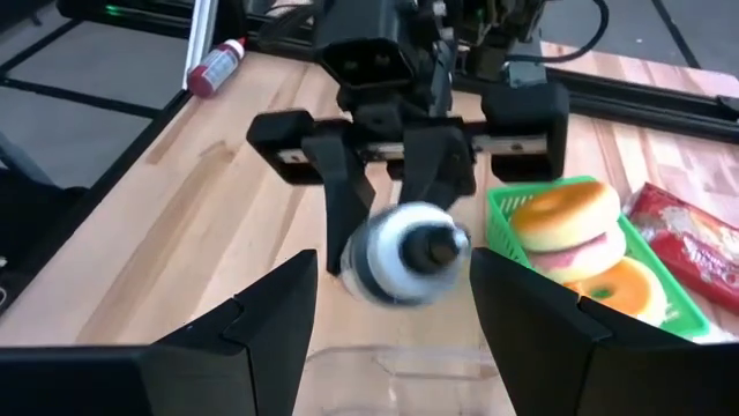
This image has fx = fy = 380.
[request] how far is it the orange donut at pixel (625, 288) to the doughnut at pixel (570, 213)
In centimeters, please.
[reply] approx. 7.1 cm
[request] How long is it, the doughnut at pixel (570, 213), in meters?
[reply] approx. 0.077 m
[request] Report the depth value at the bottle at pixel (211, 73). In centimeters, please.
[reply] approx. 45.9 cm
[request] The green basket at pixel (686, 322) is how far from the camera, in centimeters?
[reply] approx. 27.3 cm
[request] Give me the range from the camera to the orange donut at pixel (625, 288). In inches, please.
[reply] approx. 11.3 in
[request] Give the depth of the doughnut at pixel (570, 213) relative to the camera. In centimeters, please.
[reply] approx. 28.8 cm
